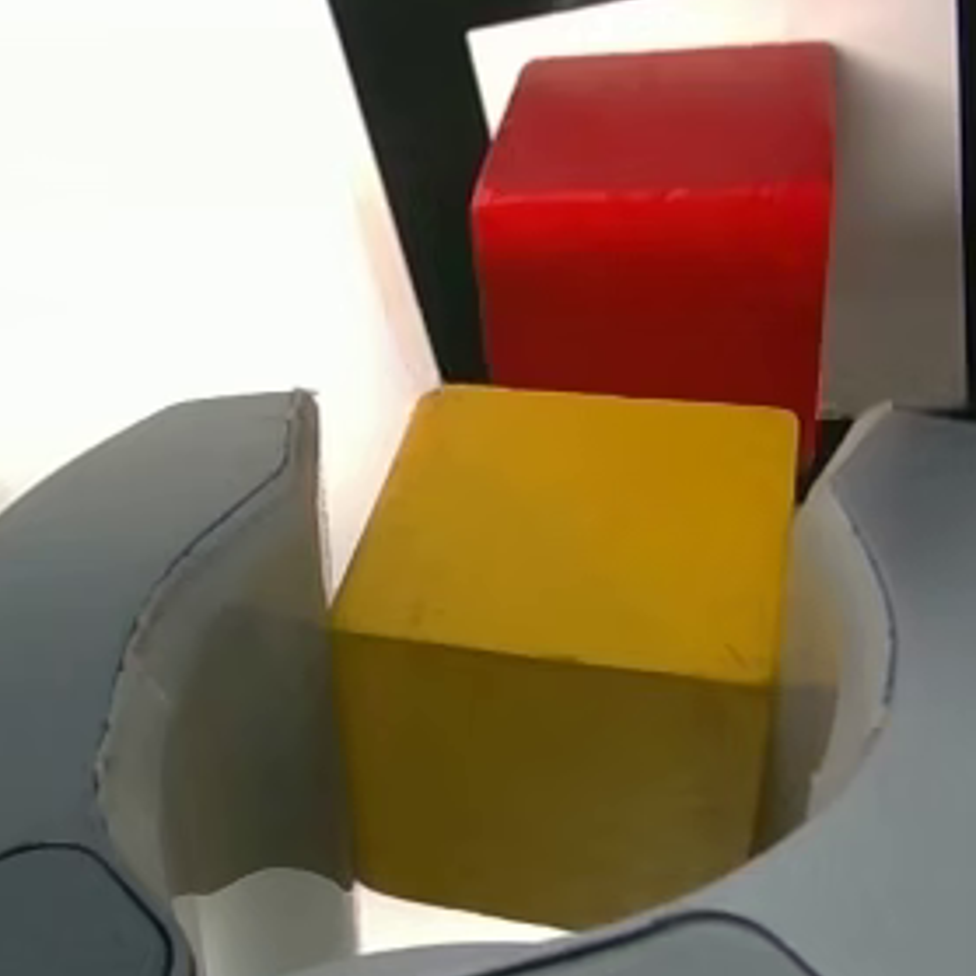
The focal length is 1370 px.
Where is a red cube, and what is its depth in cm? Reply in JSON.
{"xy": [655, 183], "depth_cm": 15.5}
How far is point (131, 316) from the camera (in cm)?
23.6
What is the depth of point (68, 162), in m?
0.218
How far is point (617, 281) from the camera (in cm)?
16.1
